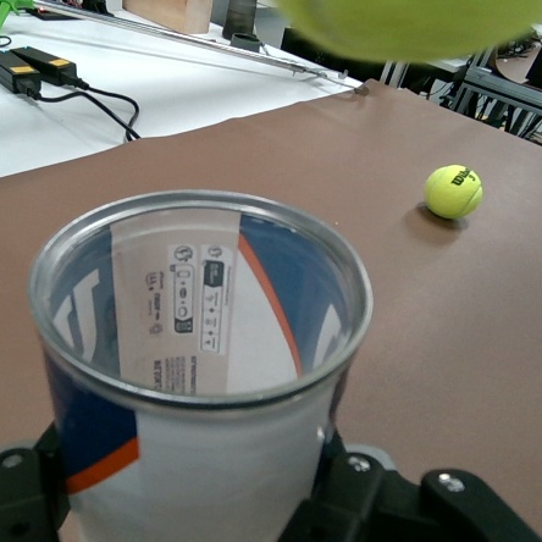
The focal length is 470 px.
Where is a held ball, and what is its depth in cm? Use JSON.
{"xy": [420, 5], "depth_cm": 16.6}
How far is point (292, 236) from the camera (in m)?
0.153
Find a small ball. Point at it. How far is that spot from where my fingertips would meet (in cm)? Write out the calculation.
Where the fingertips would meet: pixel (198, 433), depth ~ 16.4 cm
Small ball: pixel (453, 191), depth ~ 58.4 cm
Forward = object depth - fingertip depth = 58.4 - 16.4 = 42.0 cm
Right of the fingertips ~ 28.9 cm
Down from the fingertips ~ -14.1 cm
Straight-line distance = sqrt(forward**2 + right**2 + down**2) = sqrt(42.0**2 + 28.9**2 + (-14.1)**2) = 52.9 cm
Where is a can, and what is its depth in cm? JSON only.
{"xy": [200, 359], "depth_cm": 18.2}
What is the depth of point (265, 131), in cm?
74.6
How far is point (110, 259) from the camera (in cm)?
15.2
